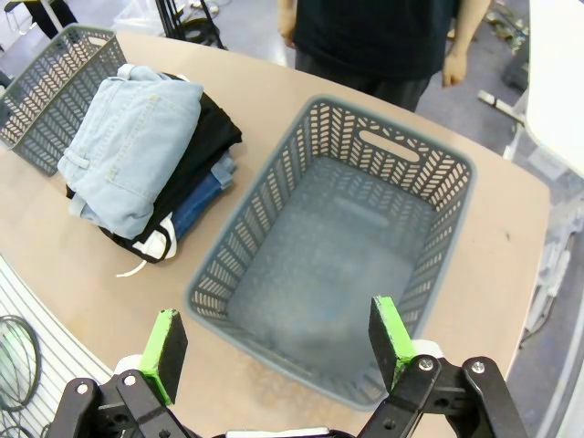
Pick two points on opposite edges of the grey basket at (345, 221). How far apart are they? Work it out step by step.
True size ≈ 22.0 cm
Edges: (247, 194), (433, 299)
Size in the image = √((433 - 247)² + (299 - 194)²) = 214 px
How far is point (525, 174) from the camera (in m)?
0.48
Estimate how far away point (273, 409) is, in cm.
37.9
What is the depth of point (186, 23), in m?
1.93
